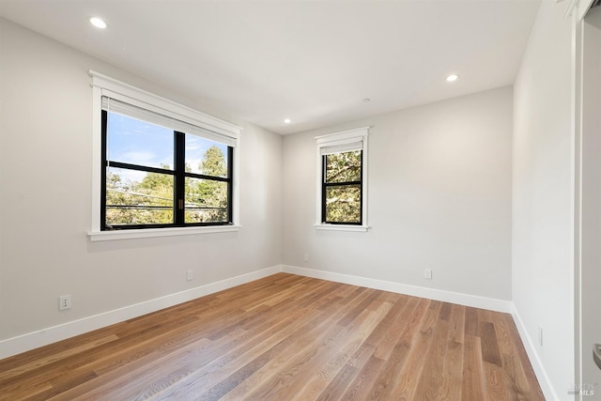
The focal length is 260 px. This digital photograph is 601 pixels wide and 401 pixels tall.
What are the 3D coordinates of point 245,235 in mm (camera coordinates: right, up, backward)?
(-881, -557, -4129)

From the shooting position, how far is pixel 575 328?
3.71ft

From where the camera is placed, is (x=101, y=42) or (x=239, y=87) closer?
(x=101, y=42)

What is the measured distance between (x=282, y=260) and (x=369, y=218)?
1.91 metres

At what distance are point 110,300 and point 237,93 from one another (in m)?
2.66

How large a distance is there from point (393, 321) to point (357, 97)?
105 inches

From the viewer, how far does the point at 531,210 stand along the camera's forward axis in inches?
80.1

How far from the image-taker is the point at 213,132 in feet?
11.9

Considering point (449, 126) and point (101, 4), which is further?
point (449, 126)

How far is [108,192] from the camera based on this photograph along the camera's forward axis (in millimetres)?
2637

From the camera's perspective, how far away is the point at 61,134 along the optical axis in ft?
7.53

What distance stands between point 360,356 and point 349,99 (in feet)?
9.40

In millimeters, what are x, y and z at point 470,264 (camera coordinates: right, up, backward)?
(2072, -781, -3148)

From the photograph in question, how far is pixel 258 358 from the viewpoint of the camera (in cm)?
204

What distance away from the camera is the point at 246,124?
4.18 metres

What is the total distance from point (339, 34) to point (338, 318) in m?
2.74

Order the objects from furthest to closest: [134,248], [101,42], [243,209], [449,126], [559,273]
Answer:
[243,209] → [449,126] → [134,248] → [101,42] → [559,273]

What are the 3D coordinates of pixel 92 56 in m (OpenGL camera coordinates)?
(-1.99, 1.37, -2.46)

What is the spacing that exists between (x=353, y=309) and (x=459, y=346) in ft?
3.66

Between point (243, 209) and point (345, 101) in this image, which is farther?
point (243, 209)

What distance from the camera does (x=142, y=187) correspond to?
9.56 feet

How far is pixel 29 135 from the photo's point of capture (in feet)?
6.98

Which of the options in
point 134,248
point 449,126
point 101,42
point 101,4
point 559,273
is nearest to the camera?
point 559,273
